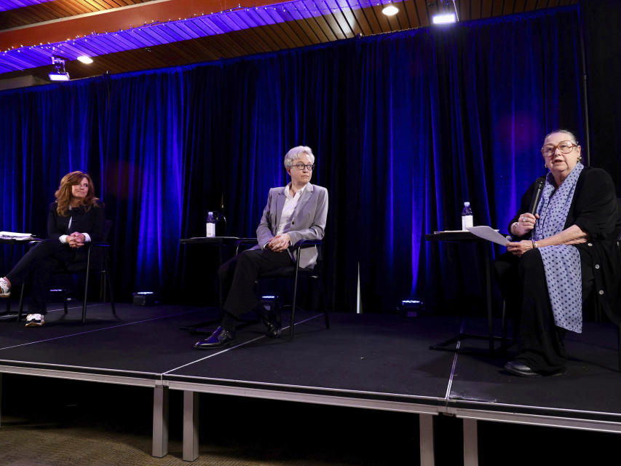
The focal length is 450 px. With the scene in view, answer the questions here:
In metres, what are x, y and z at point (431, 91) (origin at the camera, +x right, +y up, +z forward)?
(1.10, 1.29, 4.08)

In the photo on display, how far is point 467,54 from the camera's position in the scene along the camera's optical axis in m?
4.03

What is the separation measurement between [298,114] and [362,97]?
25.9 inches

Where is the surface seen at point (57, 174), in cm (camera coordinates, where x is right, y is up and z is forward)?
(-307, 71, 555)

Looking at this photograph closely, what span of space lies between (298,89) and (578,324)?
3555 millimetres

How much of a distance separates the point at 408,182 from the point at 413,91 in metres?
0.86

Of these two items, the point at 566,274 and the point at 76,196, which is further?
the point at 76,196

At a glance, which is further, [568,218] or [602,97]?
[602,97]

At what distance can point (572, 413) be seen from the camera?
1308mm

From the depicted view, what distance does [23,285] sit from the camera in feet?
10.6

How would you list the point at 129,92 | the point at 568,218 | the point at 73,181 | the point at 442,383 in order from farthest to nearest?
the point at 129,92 > the point at 73,181 > the point at 568,218 > the point at 442,383

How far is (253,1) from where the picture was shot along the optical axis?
400cm

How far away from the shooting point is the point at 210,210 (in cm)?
479

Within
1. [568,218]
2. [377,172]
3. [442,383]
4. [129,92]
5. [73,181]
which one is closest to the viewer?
[442,383]

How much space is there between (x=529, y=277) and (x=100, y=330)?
2501 mm

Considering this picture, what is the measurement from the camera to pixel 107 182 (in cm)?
526

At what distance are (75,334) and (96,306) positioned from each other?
185cm

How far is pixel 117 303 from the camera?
489 cm

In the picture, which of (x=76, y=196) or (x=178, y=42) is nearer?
(x=76, y=196)

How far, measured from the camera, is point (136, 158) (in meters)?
5.22

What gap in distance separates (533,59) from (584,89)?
0.50 metres

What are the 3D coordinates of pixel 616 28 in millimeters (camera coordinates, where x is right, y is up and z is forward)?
(2440, 1635, 3549)

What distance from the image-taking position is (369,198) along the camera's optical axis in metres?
4.22
